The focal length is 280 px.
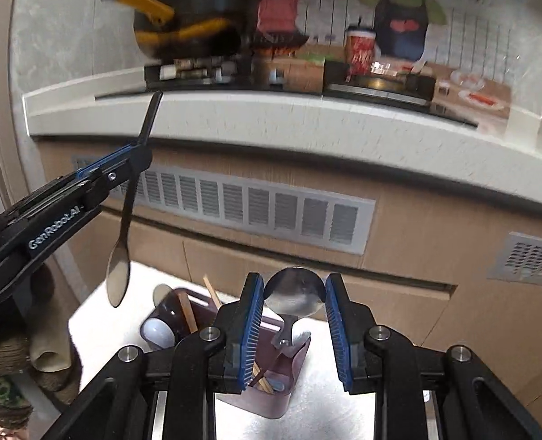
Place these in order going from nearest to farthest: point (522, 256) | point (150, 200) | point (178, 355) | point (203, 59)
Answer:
point (178, 355) → point (522, 256) → point (150, 200) → point (203, 59)

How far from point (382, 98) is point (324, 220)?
0.232 metres

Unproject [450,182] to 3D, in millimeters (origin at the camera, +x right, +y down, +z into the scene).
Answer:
(202, -41, 261)

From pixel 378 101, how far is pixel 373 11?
19.19 inches

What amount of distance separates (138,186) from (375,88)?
0.461 m

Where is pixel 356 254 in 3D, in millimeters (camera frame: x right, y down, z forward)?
(112, 47, 350)

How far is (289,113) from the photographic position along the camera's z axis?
0.867ft

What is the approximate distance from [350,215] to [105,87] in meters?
0.795

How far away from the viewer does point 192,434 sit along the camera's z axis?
0.153ft

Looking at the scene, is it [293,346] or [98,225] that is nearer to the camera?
[293,346]

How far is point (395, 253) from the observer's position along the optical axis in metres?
0.329

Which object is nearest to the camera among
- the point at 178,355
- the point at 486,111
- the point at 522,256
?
the point at 178,355

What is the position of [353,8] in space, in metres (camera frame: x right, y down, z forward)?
(0.227, -0.617, 0.601)

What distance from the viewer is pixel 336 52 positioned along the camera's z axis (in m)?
0.693

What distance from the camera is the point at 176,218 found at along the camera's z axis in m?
0.430

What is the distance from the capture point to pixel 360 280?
14.82 inches

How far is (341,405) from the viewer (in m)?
0.299

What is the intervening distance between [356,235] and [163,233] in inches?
12.99

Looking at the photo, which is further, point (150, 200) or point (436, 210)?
point (150, 200)

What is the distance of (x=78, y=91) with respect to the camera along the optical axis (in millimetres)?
575

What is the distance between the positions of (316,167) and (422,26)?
26.31 inches

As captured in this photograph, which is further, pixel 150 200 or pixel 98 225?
pixel 98 225

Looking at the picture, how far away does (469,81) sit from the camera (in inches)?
22.78
